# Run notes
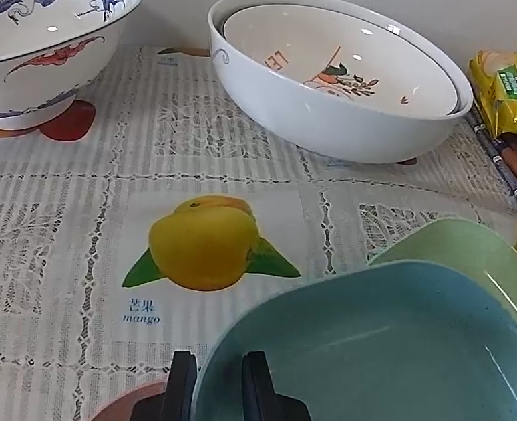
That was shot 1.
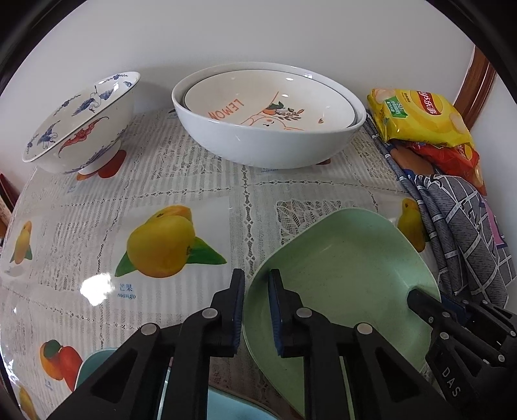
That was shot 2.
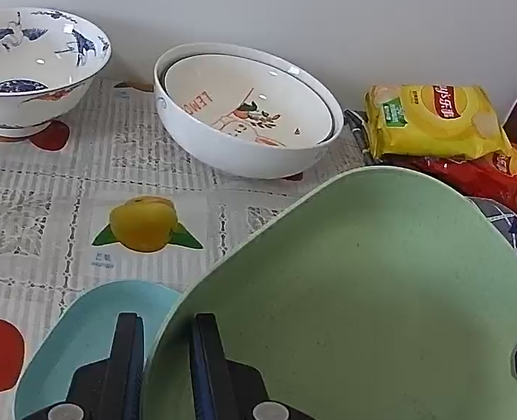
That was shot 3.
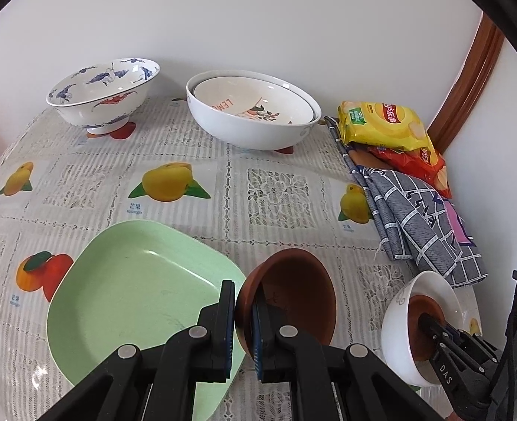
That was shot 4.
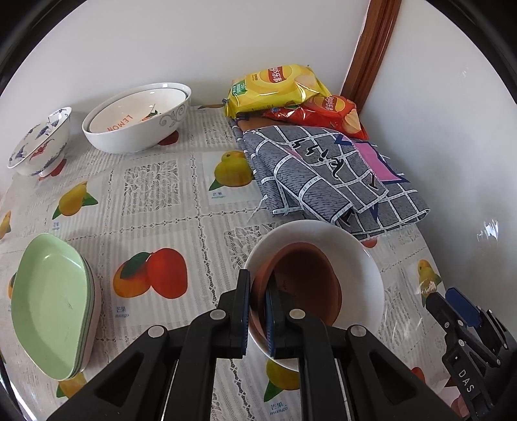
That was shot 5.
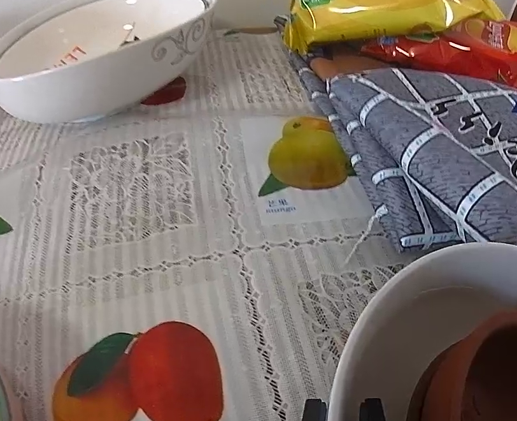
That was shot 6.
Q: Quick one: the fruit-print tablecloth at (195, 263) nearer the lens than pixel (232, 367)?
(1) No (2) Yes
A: 1
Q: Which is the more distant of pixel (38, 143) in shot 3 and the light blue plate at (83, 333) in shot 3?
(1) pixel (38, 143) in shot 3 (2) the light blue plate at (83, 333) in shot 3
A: 1
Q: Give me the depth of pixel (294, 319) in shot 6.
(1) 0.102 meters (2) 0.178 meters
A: 2
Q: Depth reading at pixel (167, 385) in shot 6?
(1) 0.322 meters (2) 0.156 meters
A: 2
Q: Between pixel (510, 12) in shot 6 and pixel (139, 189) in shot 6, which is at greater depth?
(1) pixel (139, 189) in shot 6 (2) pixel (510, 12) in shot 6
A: 2
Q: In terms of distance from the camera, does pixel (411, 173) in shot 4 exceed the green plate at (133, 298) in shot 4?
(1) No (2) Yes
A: 2
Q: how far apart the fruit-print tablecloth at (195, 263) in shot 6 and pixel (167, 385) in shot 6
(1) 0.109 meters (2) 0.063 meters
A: 2
